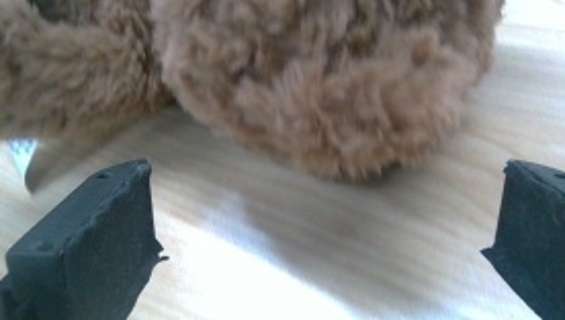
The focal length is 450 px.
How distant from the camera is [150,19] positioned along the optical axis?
17.5cm

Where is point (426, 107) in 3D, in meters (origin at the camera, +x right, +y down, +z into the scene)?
(0.034, -0.012, 0.106)

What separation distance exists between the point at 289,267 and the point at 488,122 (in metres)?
0.095

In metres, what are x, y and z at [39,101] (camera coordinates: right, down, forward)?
(-0.085, -0.020, 0.156)

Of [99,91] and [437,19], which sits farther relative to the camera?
[99,91]

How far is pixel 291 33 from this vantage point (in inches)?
4.44

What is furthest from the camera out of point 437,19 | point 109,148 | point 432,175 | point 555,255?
point 109,148

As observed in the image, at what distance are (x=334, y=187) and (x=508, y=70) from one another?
9.2 cm

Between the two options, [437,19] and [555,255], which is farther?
[437,19]

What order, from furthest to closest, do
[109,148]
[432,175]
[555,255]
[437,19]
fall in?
[109,148]
[432,175]
[437,19]
[555,255]

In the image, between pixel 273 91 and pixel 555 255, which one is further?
pixel 273 91

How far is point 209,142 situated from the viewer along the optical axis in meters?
0.207

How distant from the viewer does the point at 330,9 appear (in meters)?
0.109

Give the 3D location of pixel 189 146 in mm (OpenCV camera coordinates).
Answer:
(-44, -6, 209)

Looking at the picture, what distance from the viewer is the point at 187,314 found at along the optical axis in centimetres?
15.0

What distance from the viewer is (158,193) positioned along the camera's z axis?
19.3cm

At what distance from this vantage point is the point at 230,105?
130 mm

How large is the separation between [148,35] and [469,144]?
13.1 centimetres

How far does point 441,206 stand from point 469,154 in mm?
26

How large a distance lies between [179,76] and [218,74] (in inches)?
0.66

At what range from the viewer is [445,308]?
128 mm

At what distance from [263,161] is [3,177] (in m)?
0.146

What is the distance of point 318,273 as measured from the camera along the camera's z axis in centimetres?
14.7
